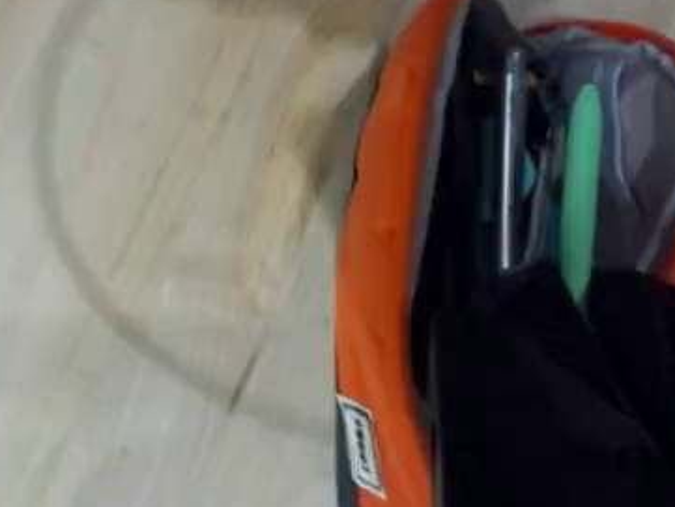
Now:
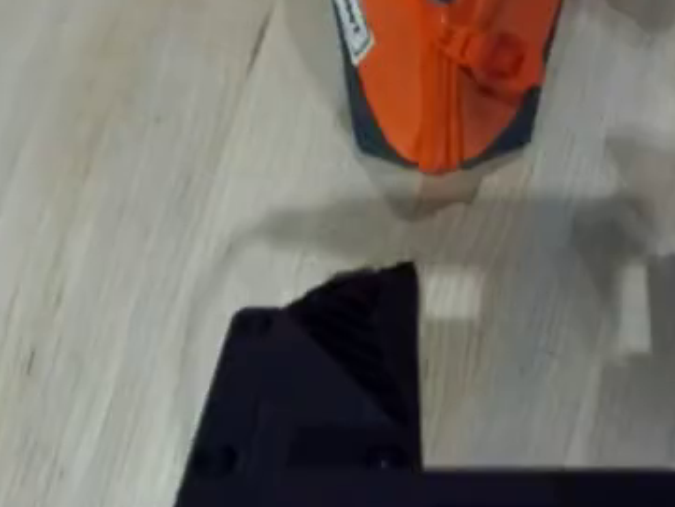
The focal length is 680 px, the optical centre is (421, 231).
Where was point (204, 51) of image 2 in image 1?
[181, 385]
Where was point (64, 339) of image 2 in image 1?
out of view
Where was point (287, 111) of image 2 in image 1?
[267, 457]
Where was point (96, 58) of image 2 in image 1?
[54, 380]
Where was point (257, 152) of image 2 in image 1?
[231, 495]
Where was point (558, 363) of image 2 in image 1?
out of view
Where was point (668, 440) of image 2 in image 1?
out of view
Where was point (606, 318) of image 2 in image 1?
out of view
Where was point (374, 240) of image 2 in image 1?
out of view
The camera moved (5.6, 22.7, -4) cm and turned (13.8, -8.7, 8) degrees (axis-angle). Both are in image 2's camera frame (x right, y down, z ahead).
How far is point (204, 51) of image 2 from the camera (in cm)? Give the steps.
Match in image 1: (181, 385)
Lens distortion: small
Without the rotation = (181, 385) rotated by (-13.8, 8.7, -8) degrees = (312, 588)
Shift in y = 588 - 51 = 537 px
Pixels from centre = 588 - 231 = 357 px
Depth = (focal length * move down - pixels from centre * move ahead) / shift = (680 * 22.7 - 357 * (-4)) / 537 = (15436 - (-1428)) / 537 = 16864 / 537 = 31.4 cm
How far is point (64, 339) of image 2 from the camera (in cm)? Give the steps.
Match in image 1: out of view, so can't triangulate
Depth: about 30.4 cm
